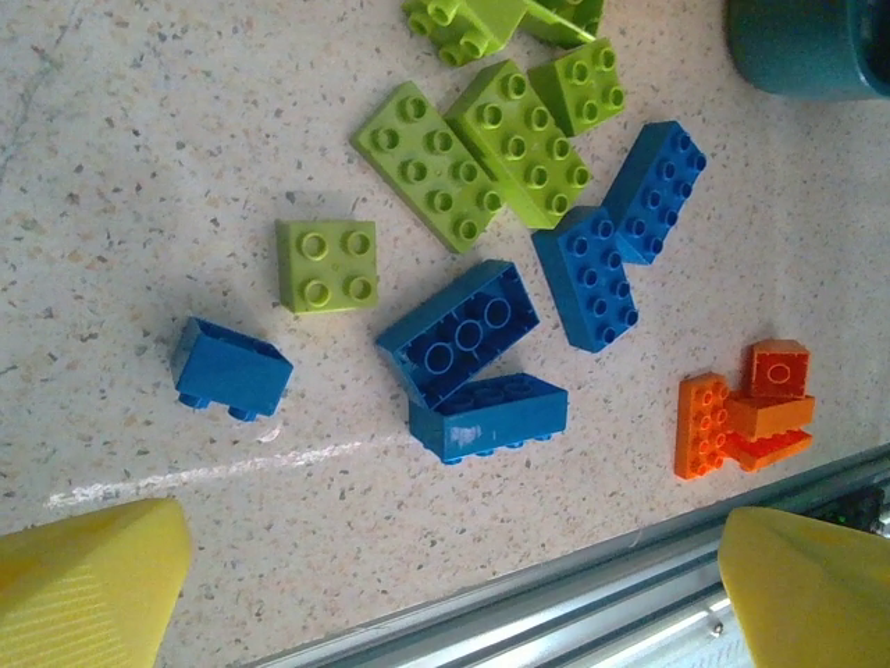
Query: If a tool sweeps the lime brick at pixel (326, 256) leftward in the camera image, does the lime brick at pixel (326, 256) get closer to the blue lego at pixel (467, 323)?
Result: no
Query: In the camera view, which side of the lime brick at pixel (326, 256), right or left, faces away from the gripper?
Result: left
